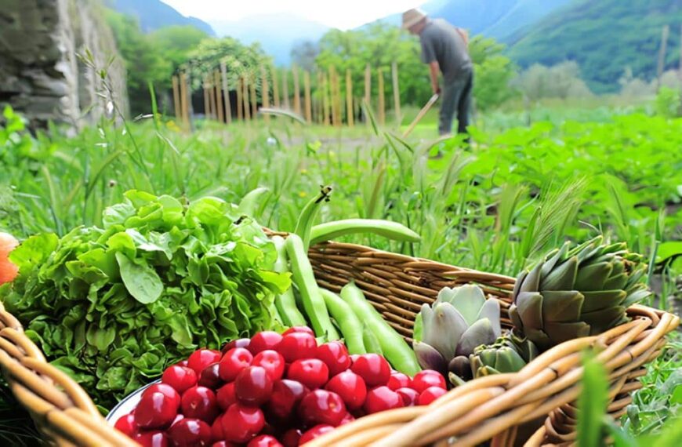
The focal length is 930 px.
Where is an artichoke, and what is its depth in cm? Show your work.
Pixel: (578, 292)
Edge pixels: (512, 321), (643, 263)
Span in pixels = √((643 − 512)² + (321 − 263)²) = 143 px
Real span ≈ 8.6 cm
Distance from the camera = focal length × real span ÷ span in pixels = 930 × 8.6 ÷ 143 = 55.9 cm
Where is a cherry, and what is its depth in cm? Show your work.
Pixel: (322, 408)
Edge pixels: (299, 407), (345, 408)
Span in pixels = √((345 − 299)² + (408 − 407)²) = 46 px
Real span ≈ 2.5 cm
Distance from the camera = focal length × real span ÷ span in pixels = 930 × 2.5 ÷ 46 = 50.5 cm
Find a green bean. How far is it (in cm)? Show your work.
Pixel: (362, 228)
Edge pixels: (312, 230), (418, 235)
Span in pixels = √((418 − 312)² + (235 − 230)²) = 106 px
Real span ≈ 9.1 cm
Distance from the camera = focal length × real span ÷ span in pixels = 930 × 9.1 ÷ 106 = 79.8 cm
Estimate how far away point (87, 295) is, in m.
0.62
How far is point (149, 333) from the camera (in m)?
0.62
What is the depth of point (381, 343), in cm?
69.2
